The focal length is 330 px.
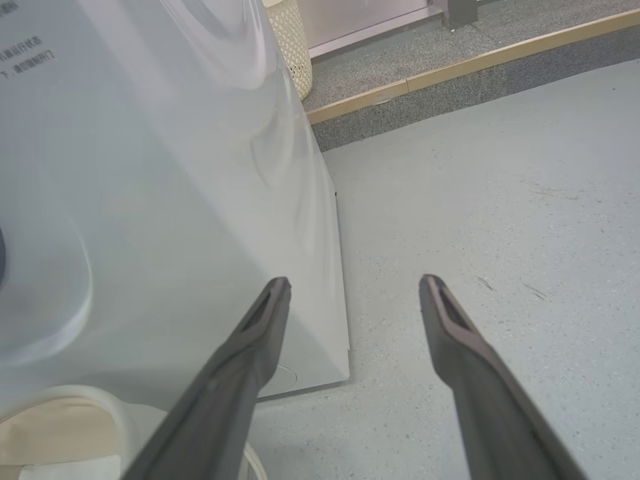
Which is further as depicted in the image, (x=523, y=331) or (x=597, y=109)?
(x=597, y=109)

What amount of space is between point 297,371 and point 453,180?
0.492 m

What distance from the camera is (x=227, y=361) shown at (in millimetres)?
77

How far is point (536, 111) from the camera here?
0.719m

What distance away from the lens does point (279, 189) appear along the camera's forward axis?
1.203ft

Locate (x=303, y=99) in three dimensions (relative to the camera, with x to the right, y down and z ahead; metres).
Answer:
(-0.045, -0.375, 0.887)

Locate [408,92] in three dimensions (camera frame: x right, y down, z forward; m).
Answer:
(0.220, -0.370, 0.803)

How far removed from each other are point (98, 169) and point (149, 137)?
3.9 cm

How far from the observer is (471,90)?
31.43 inches

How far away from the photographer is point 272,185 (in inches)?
13.56

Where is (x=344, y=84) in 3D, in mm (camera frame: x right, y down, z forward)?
(64, -413, 869)

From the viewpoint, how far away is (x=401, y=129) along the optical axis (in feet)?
2.808

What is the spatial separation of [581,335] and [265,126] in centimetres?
46.8

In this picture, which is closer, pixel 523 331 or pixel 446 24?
pixel 523 331

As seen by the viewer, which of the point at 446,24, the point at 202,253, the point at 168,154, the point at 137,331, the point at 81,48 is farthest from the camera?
the point at 446,24

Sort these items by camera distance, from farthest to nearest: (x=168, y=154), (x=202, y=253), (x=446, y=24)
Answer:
1. (x=446, y=24)
2. (x=202, y=253)
3. (x=168, y=154)

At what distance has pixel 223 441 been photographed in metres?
0.064

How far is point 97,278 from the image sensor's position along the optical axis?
264 mm

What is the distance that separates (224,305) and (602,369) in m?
0.433

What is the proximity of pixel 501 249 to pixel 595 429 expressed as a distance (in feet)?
0.897

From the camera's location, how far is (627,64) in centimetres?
71.6

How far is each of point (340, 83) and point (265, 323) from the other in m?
0.911

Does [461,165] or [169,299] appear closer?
[169,299]
